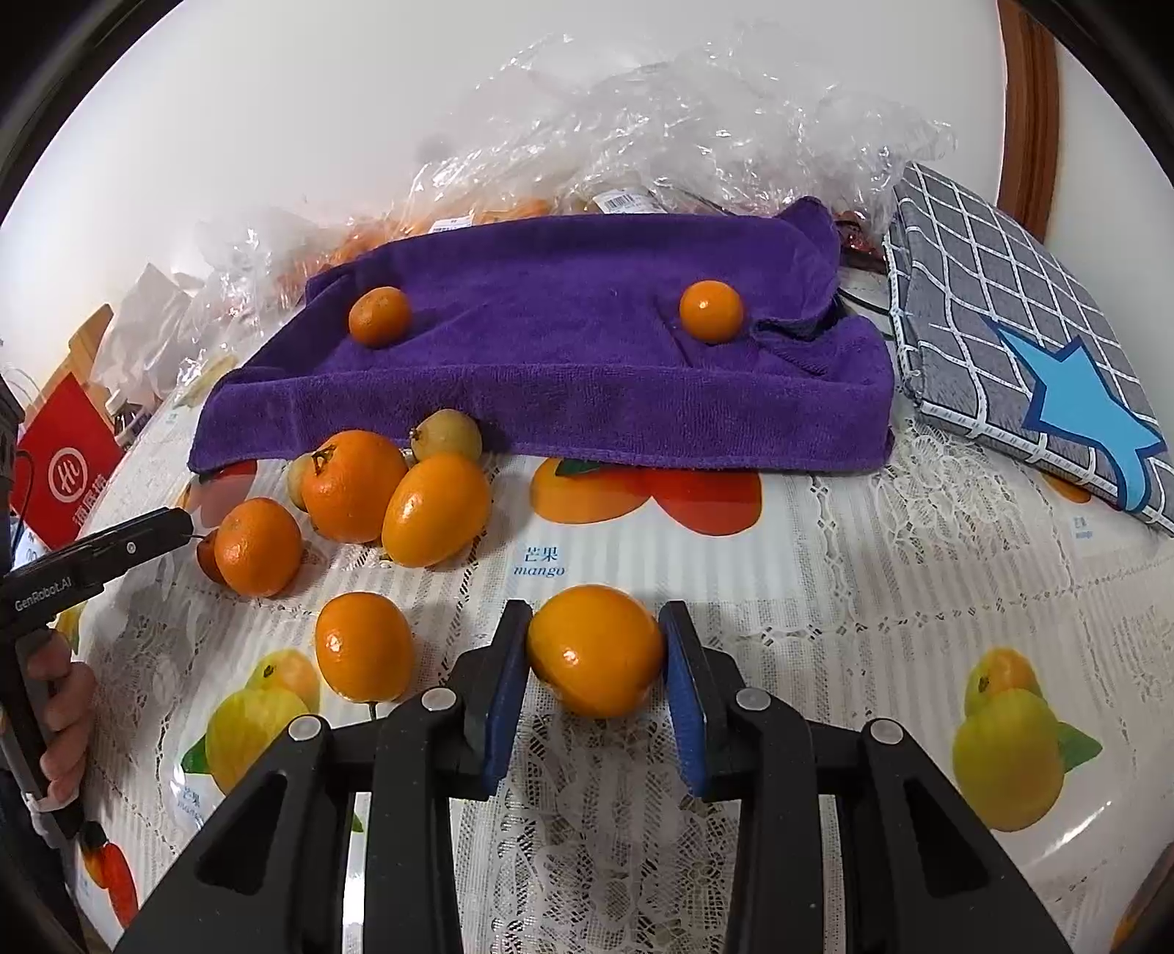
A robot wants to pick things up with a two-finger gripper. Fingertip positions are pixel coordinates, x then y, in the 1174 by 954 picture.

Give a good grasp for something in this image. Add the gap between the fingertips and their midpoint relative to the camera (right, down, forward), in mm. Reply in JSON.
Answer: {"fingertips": [[331, 730], [428, 593]], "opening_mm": 55, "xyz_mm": [-66, 49, 120]}

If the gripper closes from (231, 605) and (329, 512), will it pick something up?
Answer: No

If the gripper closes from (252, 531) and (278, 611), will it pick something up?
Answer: Yes

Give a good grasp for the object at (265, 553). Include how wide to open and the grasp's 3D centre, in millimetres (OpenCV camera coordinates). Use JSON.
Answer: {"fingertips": [[249, 629], [294, 503]], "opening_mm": 62, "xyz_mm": [-131, 25, 148]}

